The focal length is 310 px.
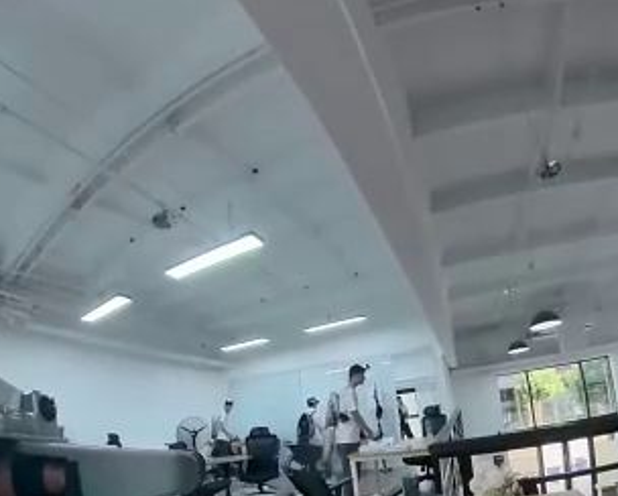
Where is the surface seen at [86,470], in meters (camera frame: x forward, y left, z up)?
(0.112, 0.118, -0.099)

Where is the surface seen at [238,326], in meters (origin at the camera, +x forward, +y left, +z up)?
(6.758, 1.606, -1.686)

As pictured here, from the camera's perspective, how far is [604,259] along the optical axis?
14.863ft

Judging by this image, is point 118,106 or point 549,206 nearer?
point 118,106

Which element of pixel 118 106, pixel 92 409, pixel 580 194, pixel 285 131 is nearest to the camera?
pixel 118 106

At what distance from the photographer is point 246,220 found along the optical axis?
159.36 inches

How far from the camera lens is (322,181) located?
3.555m

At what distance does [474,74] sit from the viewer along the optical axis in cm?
234.8

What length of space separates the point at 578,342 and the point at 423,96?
6157 mm

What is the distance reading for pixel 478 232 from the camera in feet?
14.365

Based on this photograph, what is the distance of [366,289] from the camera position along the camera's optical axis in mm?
5996

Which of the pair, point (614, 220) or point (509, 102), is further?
point (614, 220)

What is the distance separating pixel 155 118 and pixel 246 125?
80.5 cm

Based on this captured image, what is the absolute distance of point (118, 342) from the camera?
17.524 ft

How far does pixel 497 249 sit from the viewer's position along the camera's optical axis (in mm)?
4568

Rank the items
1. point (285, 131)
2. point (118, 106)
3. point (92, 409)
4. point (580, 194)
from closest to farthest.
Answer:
point (118, 106), point (285, 131), point (580, 194), point (92, 409)

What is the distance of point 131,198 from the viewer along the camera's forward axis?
345.2 cm

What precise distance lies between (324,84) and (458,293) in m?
5.688

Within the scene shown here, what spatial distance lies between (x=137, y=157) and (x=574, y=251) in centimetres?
633.5

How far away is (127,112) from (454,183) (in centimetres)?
338.7

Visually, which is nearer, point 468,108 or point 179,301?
point 468,108

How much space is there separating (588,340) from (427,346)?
380.1 cm

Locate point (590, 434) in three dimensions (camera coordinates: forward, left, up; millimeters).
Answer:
(837, -1251, -732)
